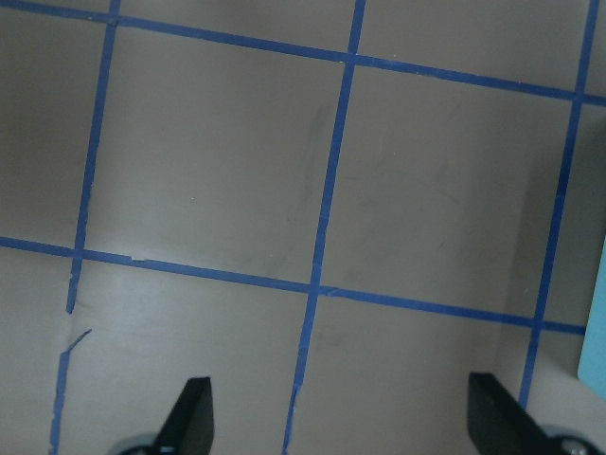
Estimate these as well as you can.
In the real scene, point (511, 245) and point (78, 336) are separated by 0.464 m, point to point.
Along the camera's viewing axis, point (587, 311) is 0.461 m out.
Relative to the camera, point (539, 387) sits at a depth of 0.466 m.
In camera coordinates, point (511, 245) has a depth of 0.457 m.
The camera is separated from point (443, 156) by 0.451 m.
From the viewpoint of this photo, point (483, 294) is 0.460 m away.
